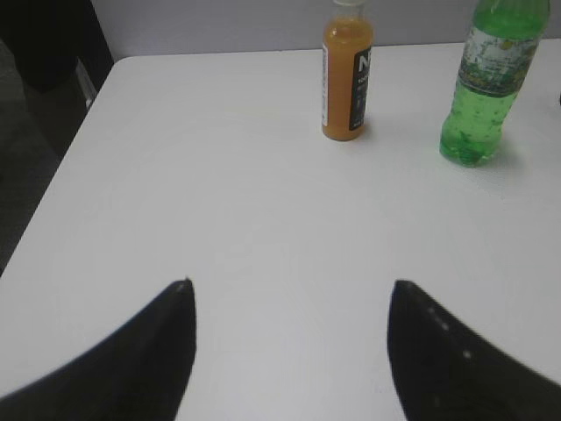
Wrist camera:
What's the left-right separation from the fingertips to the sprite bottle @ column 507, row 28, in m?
0.174 right
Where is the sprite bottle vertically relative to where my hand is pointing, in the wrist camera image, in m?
0.078 up
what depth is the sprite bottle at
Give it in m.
0.345
